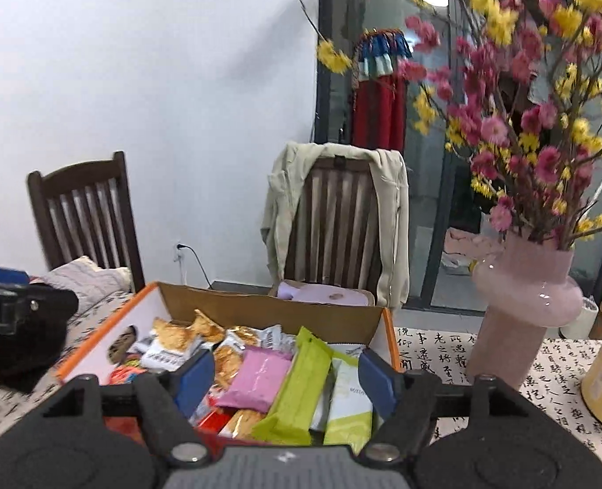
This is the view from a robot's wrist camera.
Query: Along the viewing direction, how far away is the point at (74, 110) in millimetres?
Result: About 744 mm
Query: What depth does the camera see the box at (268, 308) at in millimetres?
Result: About 415 mm
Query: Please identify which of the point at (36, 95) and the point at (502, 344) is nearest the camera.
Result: The point at (502, 344)
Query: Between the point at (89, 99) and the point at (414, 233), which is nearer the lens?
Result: The point at (89, 99)
